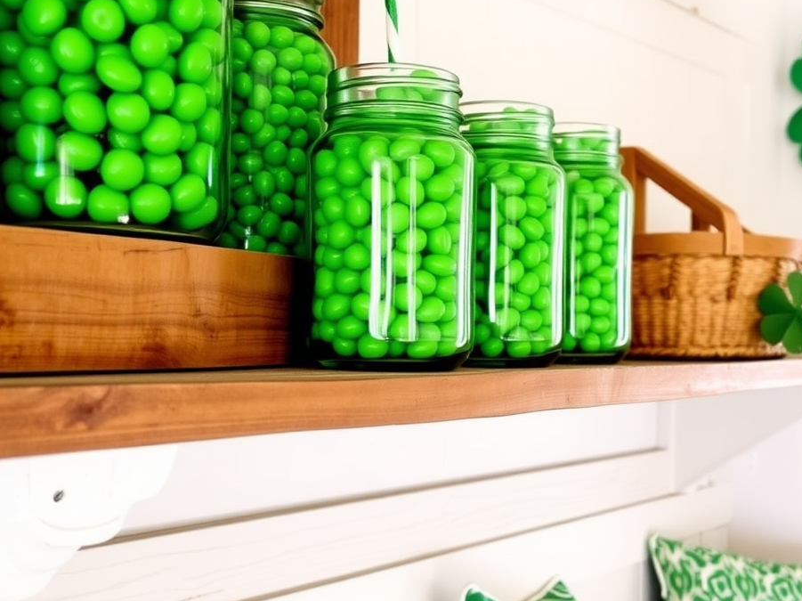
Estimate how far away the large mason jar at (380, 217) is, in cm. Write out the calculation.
Edge pixels: (390, 63), (390, 368)
Physical span ~ 19.5 cm
Apparent span = 368 - 63 = 305 px
Focal length ~ 1080 px
Distance from the camera = focal length * physical span / apparent span = 1080 * 19.5 / 305 = 69.0 cm
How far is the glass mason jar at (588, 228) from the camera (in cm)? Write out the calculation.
Edge pixels: (592, 124), (597, 363)
Physical span ~ 21.1 cm
Apparent span = sqrt((597 - 592)**2 + (363 - 124)**2) = 239 px
Distance from the camera = focal length * physical span / apparent span = 1080 * 21.1 / 239 = 95.3 cm
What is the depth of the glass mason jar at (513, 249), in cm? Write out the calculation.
Edge pixels: (511, 100), (520, 367)
Physical span ~ 20.2 cm
Apparent span = sqrt((520 - 511)**2 + (367 - 100)**2) = 267 px
Distance from the camera = focal length * physical span / apparent span = 1080 * 20.2 / 267 = 81.7 cm
